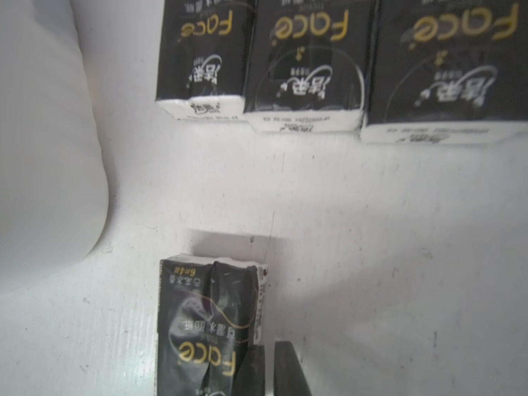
The pocket tissues at (209, 336): lateral and vertical shift needed to align the TCP in metres? Roughly is fine. Number only. Count right and up as positive.
Answer:
[-0.02, 0.01]
